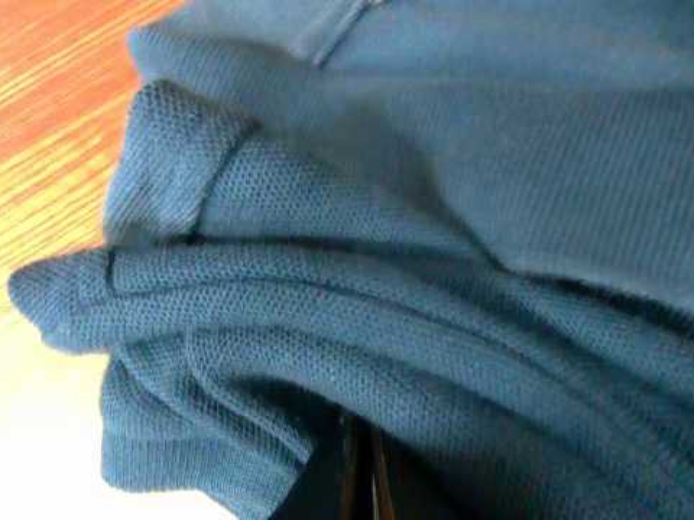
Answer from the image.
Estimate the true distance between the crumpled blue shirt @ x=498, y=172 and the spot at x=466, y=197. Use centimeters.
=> 0.8 cm
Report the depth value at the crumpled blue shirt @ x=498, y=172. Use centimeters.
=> 9.3 cm
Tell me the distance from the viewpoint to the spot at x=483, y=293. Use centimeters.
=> 8.6 cm
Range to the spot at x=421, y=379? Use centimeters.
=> 7.8 cm
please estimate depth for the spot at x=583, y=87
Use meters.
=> 0.100 m
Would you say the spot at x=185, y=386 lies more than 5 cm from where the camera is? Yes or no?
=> yes
